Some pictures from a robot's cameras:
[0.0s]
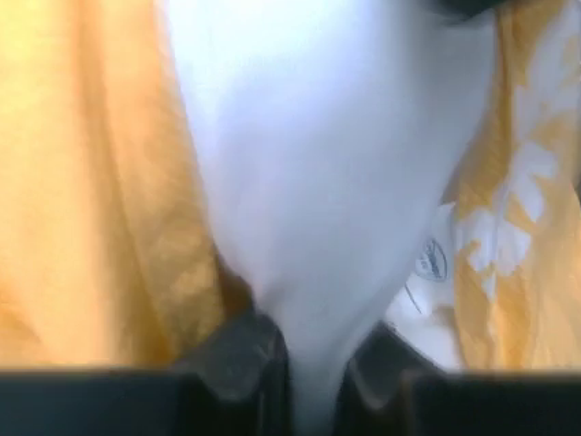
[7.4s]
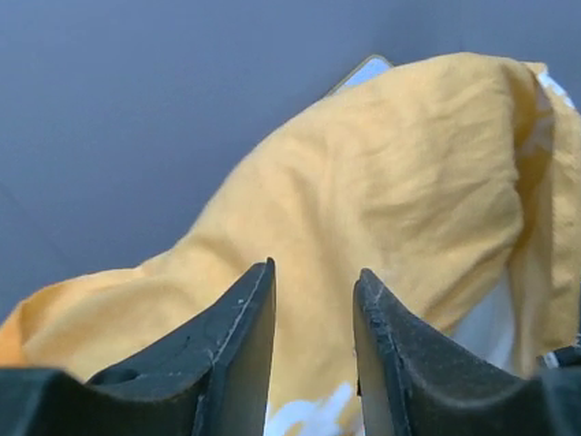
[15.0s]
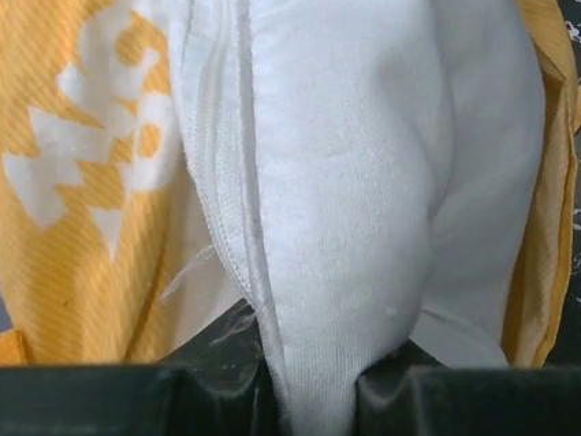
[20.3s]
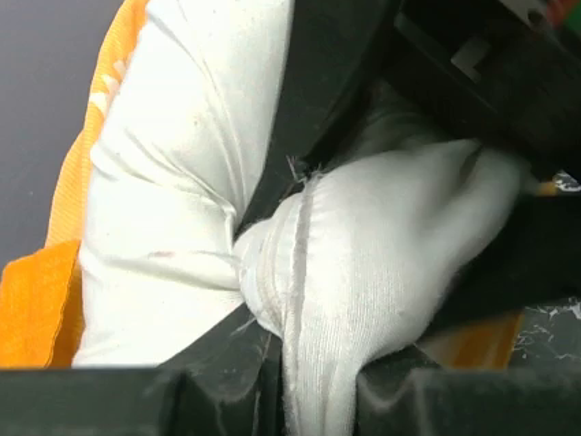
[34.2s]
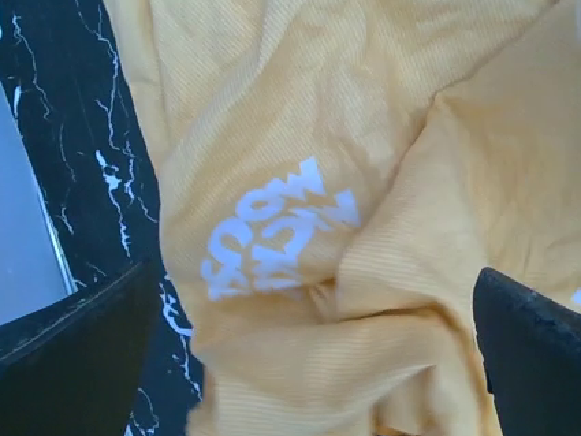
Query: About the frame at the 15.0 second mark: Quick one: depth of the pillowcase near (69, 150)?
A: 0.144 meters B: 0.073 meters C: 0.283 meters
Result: A
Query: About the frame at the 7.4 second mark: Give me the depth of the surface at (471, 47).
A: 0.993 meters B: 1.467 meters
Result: A
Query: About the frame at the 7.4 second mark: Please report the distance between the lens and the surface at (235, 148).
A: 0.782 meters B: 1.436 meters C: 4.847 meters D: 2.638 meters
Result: A
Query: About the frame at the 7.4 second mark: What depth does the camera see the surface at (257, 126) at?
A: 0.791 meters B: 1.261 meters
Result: A
